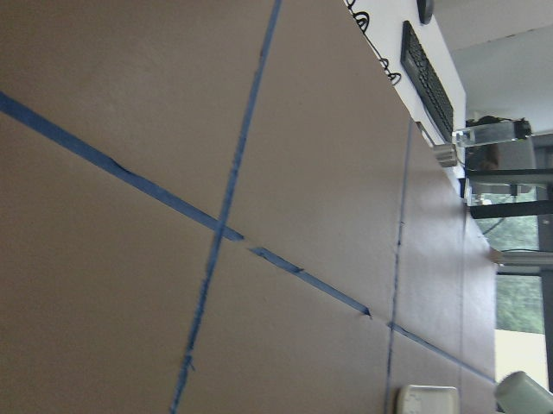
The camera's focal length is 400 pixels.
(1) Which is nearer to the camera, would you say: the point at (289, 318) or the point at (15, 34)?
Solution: the point at (15, 34)
